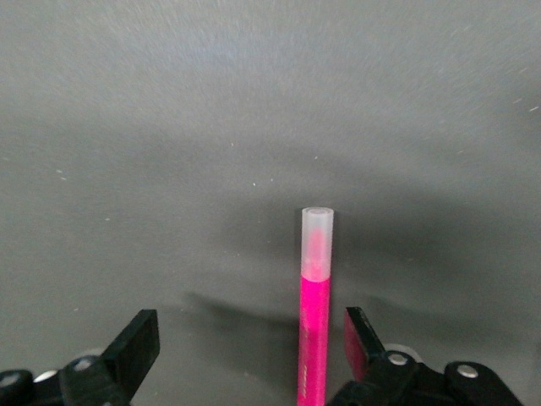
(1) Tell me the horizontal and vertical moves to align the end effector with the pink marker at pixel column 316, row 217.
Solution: 3.2 cm right, 5.7 cm up.
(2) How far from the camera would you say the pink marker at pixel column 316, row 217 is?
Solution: ~16.2 cm.
